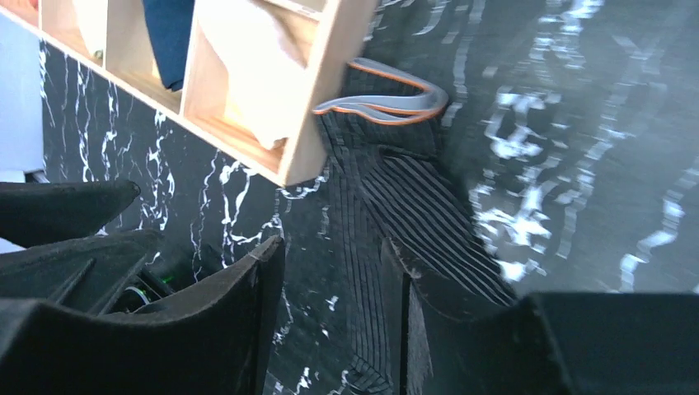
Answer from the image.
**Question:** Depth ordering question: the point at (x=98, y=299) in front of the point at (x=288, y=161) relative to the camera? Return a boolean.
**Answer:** True

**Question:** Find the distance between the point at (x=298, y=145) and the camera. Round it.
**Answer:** 0.24 m

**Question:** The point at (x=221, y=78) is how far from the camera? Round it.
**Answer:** 0.30 m

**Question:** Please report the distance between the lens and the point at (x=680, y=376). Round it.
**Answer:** 0.03 m

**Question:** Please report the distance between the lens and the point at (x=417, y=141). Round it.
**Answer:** 0.22 m

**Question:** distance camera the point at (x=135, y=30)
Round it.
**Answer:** 0.33 m

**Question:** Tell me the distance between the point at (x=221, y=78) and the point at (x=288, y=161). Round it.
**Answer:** 0.12 m

